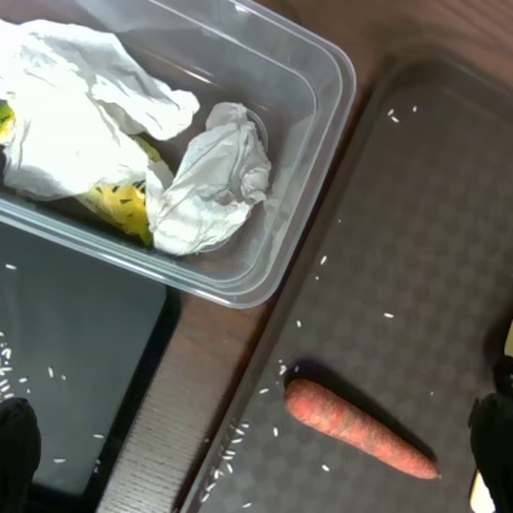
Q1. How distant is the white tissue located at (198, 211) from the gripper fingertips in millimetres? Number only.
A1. 177

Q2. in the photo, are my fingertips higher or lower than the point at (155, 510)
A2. higher

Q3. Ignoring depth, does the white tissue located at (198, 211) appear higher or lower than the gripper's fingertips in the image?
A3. higher

